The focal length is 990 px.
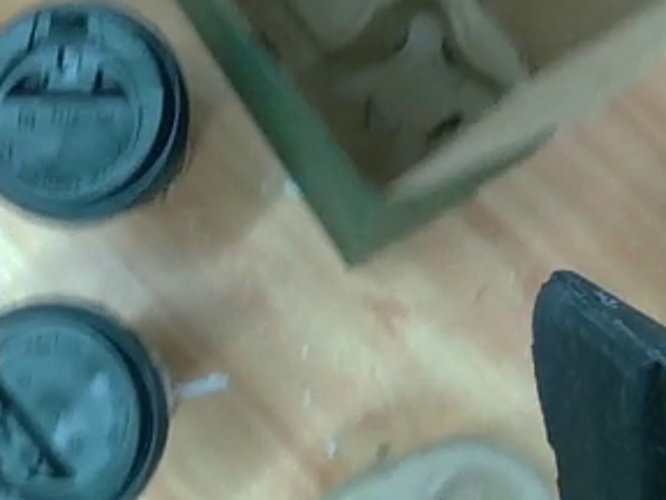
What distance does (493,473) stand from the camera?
41.5cm

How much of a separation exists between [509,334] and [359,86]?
14.0 cm

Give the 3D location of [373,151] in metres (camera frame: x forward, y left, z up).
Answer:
(0.481, -0.019, 0.048)

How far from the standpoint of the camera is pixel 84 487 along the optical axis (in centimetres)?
37.1

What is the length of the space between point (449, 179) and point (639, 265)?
0.27m

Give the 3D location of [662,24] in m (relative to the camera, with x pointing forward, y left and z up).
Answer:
(0.244, -0.081, 0.056)

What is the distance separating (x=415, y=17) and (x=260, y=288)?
5.94 inches

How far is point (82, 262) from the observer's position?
493 mm

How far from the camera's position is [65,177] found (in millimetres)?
379

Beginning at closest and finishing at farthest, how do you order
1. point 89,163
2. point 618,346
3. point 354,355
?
1. point 618,346
2. point 89,163
3. point 354,355

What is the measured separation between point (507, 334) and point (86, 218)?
0.703 feet

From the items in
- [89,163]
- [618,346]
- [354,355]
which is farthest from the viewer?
[354,355]

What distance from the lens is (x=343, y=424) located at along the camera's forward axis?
0.49 meters

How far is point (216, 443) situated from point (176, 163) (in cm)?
15.4

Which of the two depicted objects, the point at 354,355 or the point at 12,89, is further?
the point at 354,355

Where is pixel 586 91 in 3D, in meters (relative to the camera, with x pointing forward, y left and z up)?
(0.256, -0.065, 0.041)

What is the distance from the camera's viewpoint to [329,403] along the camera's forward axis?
0.49 meters

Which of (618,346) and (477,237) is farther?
(477,237)

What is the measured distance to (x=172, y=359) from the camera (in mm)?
490

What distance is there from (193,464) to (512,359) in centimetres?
16.2

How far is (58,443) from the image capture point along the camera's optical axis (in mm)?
371

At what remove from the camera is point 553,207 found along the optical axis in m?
0.49
